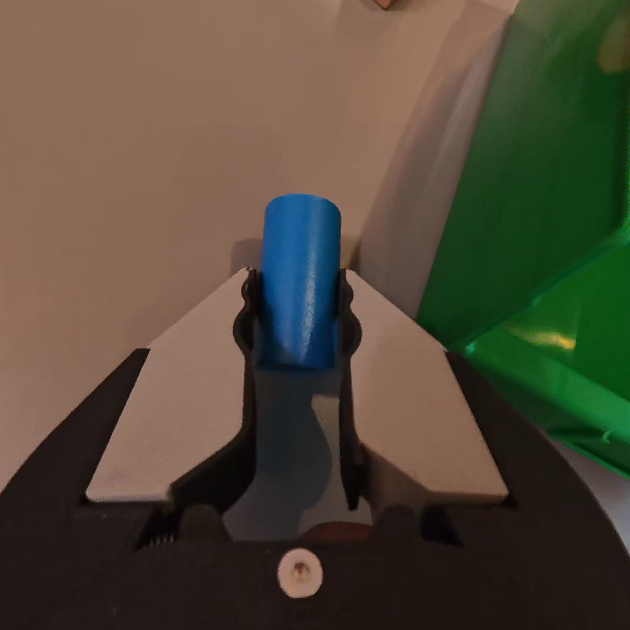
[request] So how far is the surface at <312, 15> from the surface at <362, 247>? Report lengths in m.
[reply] 0.139 metres
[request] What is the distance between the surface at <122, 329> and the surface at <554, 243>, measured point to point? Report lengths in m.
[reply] 0.138 metres
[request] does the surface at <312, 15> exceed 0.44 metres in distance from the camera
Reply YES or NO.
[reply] NO
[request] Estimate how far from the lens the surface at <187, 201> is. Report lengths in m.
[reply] 0.158 metres
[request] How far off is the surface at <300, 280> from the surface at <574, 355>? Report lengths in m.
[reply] 0.161 metres
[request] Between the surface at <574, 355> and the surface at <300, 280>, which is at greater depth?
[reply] the surface at <574, 355>
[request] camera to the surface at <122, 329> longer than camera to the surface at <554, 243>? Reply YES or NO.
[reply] YES
